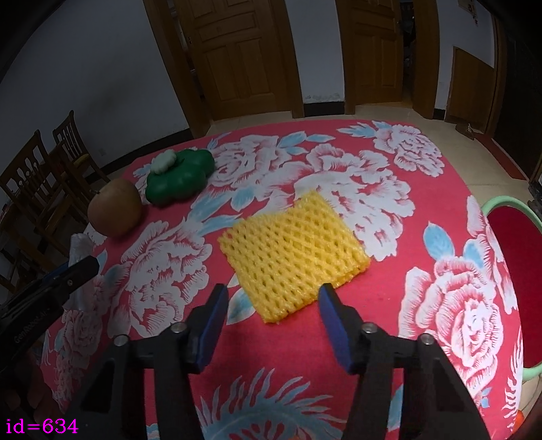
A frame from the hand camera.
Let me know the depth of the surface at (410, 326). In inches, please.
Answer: Around 4.1 inches
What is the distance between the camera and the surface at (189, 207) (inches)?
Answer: Around 8.3 inches
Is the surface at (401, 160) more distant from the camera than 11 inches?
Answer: No
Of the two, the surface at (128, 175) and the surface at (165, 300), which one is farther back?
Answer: The surface at (128, 175)
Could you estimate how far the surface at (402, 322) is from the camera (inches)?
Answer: Around 4.2 inches
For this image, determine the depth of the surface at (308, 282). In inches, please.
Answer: Around 5.0 inches
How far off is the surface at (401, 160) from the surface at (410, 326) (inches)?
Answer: Around 7.4 inches
